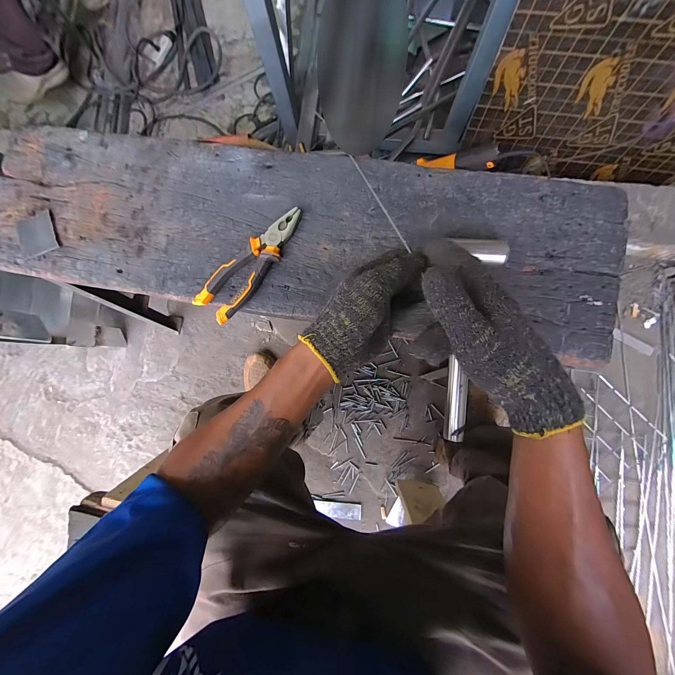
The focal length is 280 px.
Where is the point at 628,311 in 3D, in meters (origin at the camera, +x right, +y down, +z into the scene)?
(0.763, -0.068, 0.743)

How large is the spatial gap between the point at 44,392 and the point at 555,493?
1.227 m

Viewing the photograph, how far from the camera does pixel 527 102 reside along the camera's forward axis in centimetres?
62.1

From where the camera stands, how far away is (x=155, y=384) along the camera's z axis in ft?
2.739

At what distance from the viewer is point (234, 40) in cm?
122.8

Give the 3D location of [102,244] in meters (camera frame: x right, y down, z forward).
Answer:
(-0.364, -0.145, 0.441)

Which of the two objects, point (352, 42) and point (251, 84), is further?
point (251, 84)

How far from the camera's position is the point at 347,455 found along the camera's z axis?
2.553 ft

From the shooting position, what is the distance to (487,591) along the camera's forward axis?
30.0 centimetres

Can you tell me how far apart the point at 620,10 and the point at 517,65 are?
0.480ft

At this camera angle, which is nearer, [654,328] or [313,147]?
[654,328]

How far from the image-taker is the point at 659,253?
2.299 ft

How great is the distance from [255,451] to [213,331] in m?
0.654

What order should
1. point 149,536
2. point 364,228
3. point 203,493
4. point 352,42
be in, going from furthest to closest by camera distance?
1. point 352,42
2. point 364,228
3. point 203,493
4. point 149,536

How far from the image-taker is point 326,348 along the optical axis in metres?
0.265

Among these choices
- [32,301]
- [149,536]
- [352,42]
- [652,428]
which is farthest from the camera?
[352,42]

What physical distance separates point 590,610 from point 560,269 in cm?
36.1

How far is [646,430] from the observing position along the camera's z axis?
706 millimetres

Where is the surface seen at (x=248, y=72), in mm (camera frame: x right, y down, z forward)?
(-373, -1112, 1192)

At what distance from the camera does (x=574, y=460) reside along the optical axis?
21.2 centimetres

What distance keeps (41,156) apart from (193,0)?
4.643ft

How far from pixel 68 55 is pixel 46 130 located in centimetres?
139.6

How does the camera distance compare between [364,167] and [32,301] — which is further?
[32,301]
